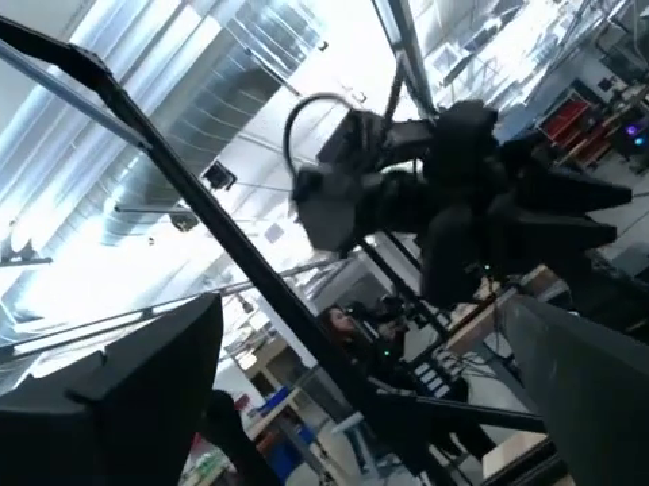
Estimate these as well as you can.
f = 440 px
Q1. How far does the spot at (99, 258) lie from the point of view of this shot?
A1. 306cm.

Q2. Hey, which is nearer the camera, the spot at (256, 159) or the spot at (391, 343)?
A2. The spot at (391, 343).

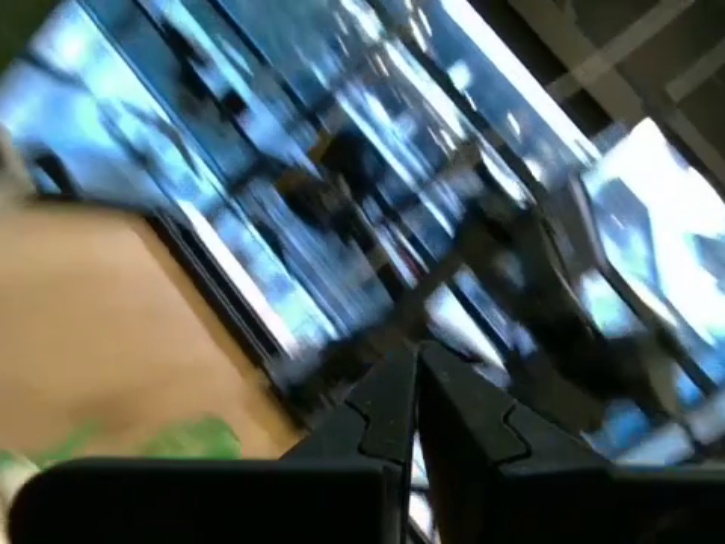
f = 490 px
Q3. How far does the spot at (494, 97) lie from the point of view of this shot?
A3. 308cm.

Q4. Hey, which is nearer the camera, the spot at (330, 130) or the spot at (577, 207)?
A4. The spot at (577, 207).

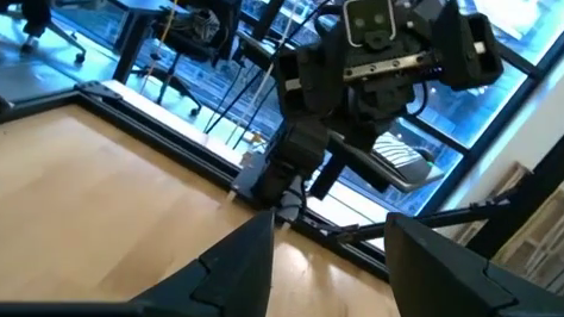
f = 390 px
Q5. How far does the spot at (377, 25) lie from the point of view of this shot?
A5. 35cm.

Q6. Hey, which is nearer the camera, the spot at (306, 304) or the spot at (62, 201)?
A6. The spot at (62, 201).

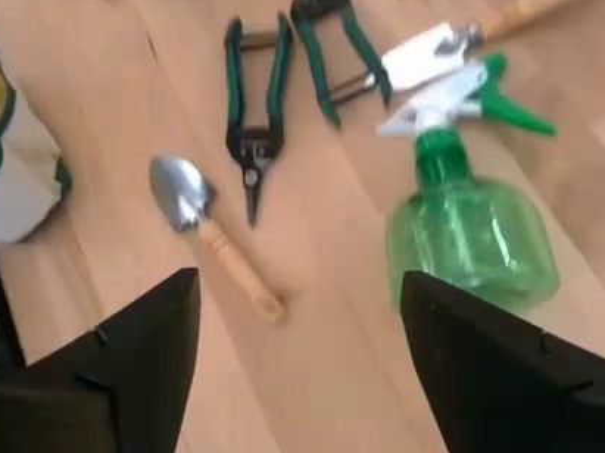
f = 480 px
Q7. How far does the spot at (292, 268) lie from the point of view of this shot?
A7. 36cm.

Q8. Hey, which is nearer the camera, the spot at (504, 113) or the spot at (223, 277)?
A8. The spot at (504, 113).

